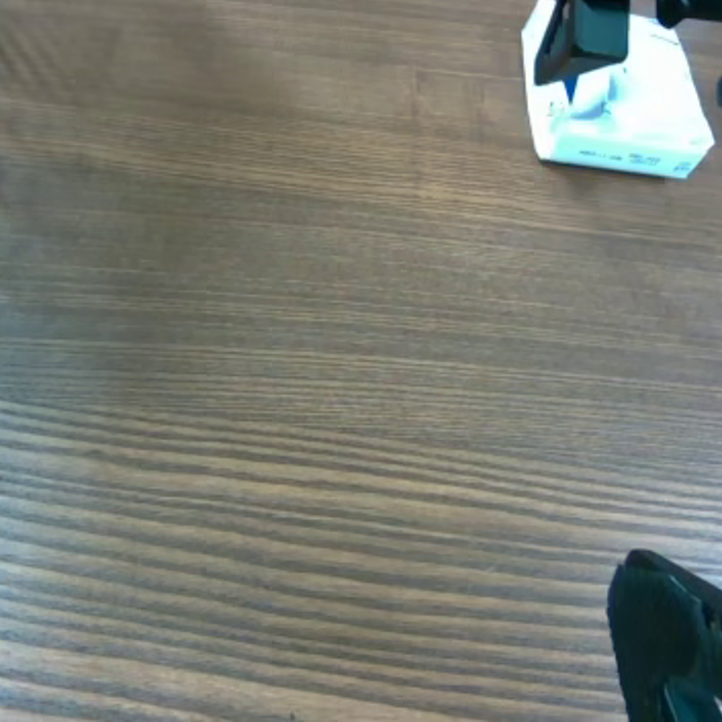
**Before approaching the white box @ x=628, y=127, how far must I move horizontally and vertically to be lined up?
(A) 17.1 centimetres to the left, 3.1 centimetres up
(B) 17.1 centimetres to the left, 3.1 centimetres down
(C) 17.1 centimetres to the right, 3.1 centimetres up
(D) 17.1 centimetres to the right, 3.1 centimetres down**
C

**Say the depth of the white box.
(A) 31.9 centimetres
(B) 59.7 centimetres**
A

